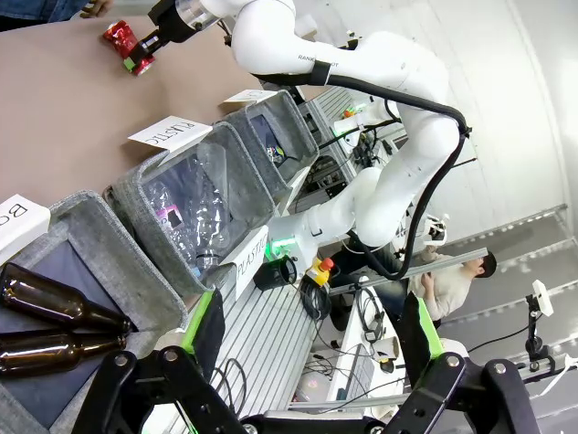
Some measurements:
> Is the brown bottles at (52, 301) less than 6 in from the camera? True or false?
False
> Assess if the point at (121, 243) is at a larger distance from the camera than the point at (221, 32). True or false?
False
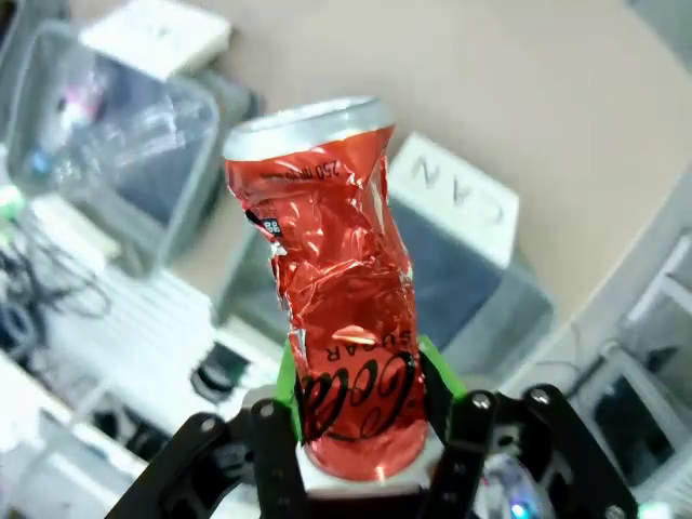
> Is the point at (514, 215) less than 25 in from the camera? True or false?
True
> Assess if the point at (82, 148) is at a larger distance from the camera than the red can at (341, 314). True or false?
True
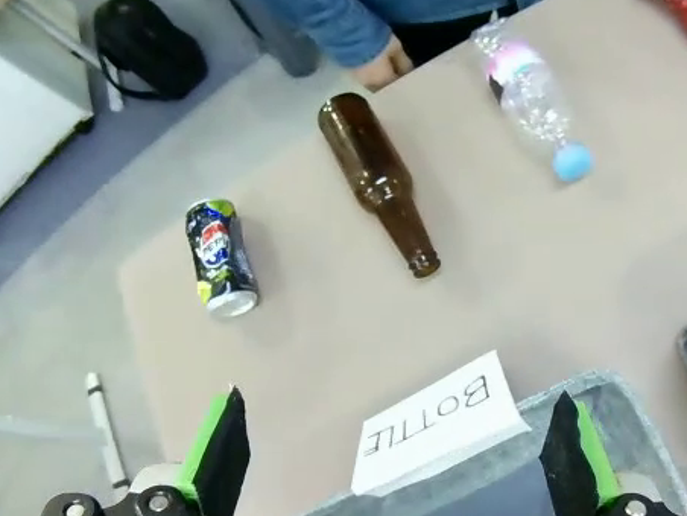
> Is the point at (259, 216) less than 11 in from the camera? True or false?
False
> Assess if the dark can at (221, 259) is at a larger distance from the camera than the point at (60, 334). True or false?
False
